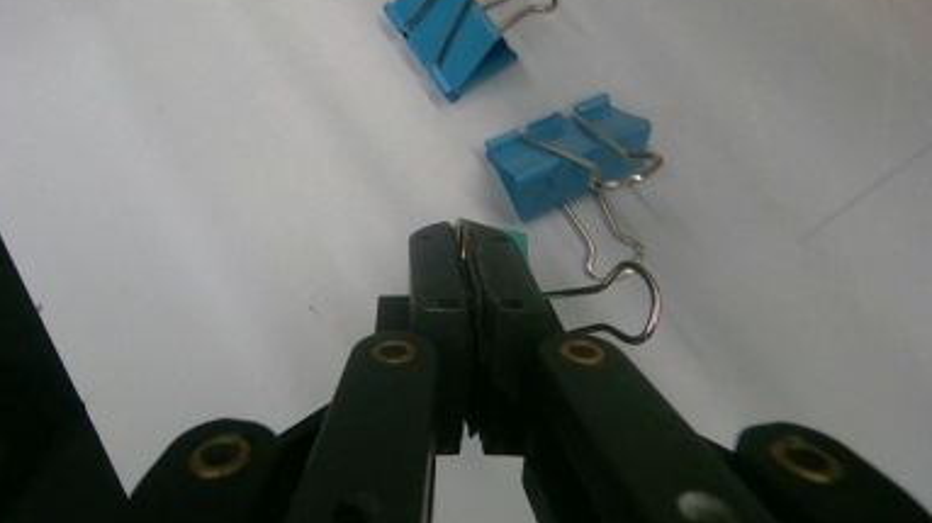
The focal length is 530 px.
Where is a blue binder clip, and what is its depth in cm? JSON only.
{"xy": [577, 154], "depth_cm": 15.1}
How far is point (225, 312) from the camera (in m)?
0.168
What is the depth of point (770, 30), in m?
0.173
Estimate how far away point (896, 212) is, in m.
0.156
